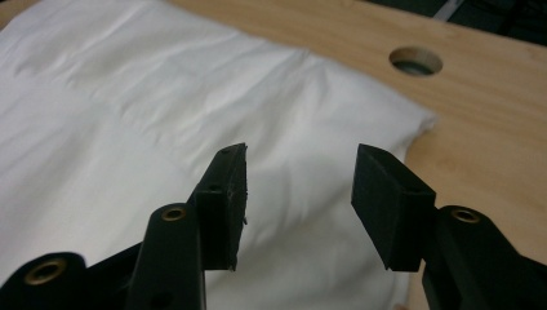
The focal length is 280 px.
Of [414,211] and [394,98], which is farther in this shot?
[394,98]

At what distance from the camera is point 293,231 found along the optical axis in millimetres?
175

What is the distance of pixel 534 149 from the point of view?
204 millimetres

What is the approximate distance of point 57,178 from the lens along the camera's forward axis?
0.208 metres

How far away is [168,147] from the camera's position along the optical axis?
219mm

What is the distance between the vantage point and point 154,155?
0.215m

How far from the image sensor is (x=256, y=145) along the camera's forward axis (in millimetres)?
216

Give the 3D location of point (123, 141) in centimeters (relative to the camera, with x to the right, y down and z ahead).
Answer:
(-12.1, -1.1, 22.6)

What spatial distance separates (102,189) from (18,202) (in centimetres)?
5.9

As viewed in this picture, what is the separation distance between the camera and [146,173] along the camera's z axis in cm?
20.5

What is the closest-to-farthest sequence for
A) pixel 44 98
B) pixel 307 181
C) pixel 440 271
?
pixel 440 271 < pixel 307 181 < pixel 44 98

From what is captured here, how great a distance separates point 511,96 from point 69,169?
36.7 cm

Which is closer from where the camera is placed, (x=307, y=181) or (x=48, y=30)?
(x=307, y=181)

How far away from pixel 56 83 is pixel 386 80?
0.329 m

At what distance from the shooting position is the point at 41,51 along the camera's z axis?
32.3 centimetres

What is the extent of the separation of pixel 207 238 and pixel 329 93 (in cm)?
20.7

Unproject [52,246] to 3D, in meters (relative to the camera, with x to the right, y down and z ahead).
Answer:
(-0.139, 0.058, 0.175)

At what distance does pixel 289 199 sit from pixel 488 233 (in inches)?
5.15

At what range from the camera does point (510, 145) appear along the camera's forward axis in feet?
0.681

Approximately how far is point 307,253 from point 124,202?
0.420ft

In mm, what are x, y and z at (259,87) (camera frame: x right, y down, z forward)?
(-12, -63, 262)

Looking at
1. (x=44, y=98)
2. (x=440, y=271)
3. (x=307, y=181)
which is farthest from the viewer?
(x=44, y=98)
